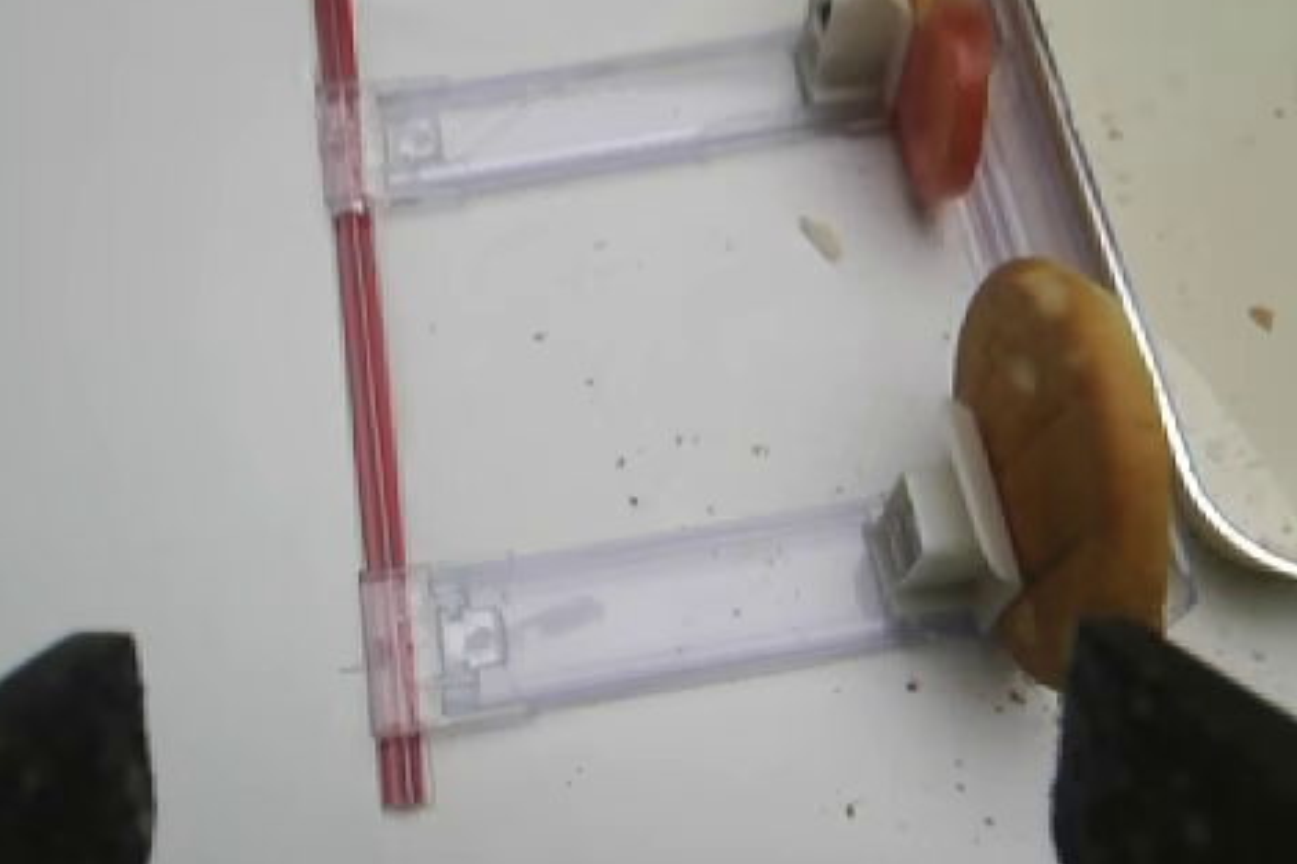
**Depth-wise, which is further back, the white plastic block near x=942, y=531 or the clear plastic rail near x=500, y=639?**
The clear plastic rail

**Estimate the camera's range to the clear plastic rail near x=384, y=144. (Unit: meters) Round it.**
0.37 m

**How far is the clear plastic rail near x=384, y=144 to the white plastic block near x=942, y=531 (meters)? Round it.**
0.19 m

